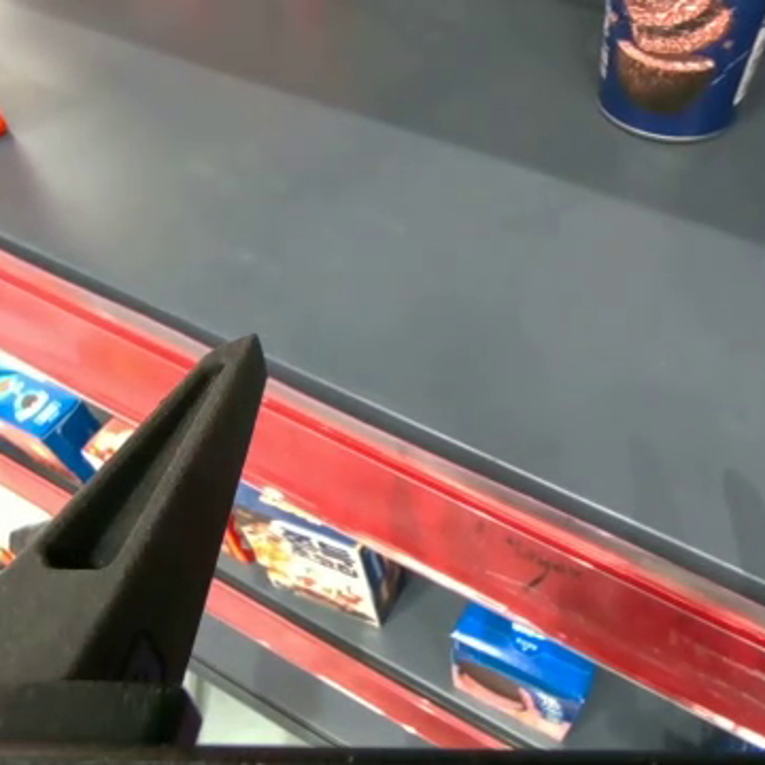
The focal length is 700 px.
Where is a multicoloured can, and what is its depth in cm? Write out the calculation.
Position in the image: (683, 45)
Edge pixels: (600, 71), (753, 71)
Apparent span = 753 - 600 = 153 px
Physical span: about 6.7 cm
Distance from the camera = focal length * physical span / apparent span = 700 * 6.7 / 153 = 30.7 cm
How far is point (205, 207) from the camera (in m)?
0.285
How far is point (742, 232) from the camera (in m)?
0.281
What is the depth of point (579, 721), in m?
0.557
